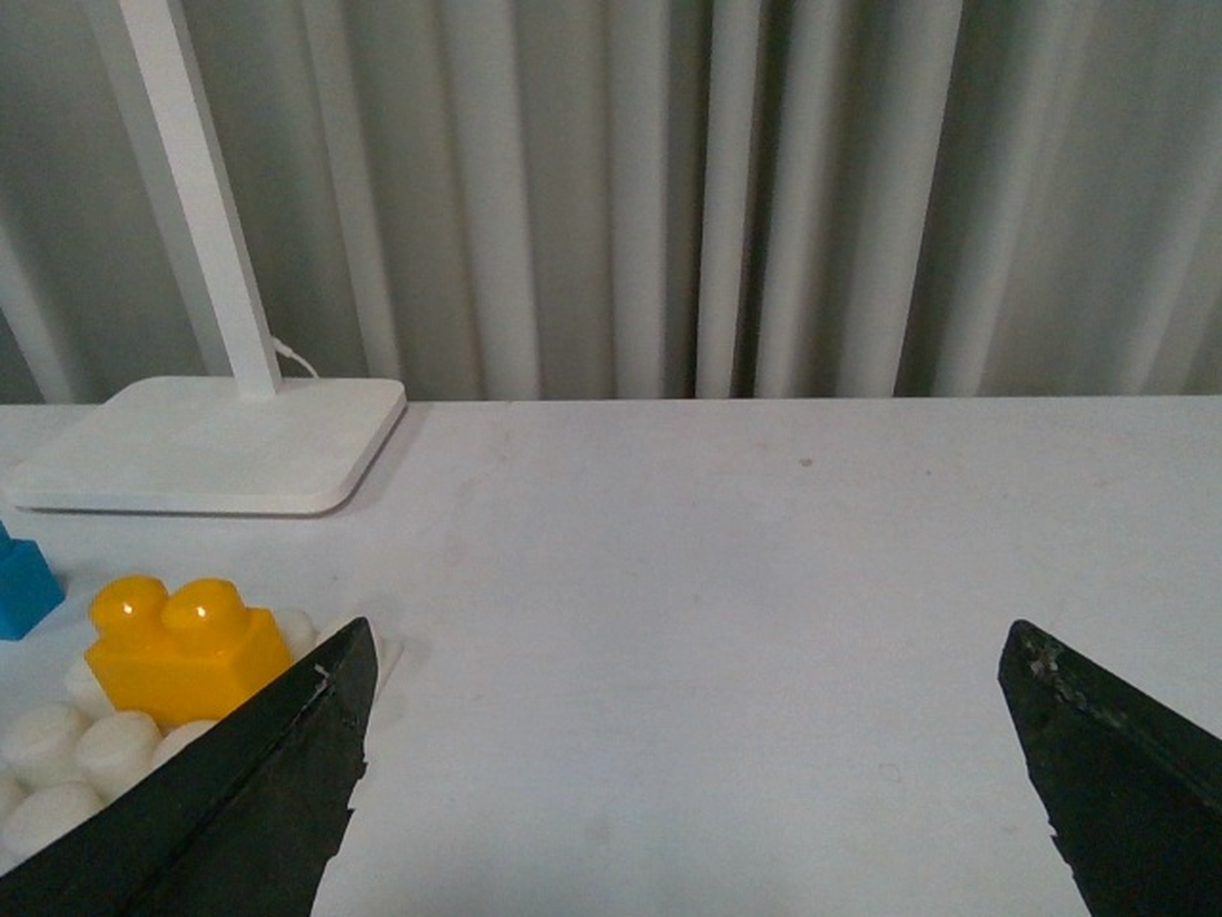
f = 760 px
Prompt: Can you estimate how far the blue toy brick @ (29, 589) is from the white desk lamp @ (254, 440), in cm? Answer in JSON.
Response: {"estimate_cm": 15.3}

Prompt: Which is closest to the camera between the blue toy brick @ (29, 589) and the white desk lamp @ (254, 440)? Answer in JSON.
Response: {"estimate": "blue toy brick"}

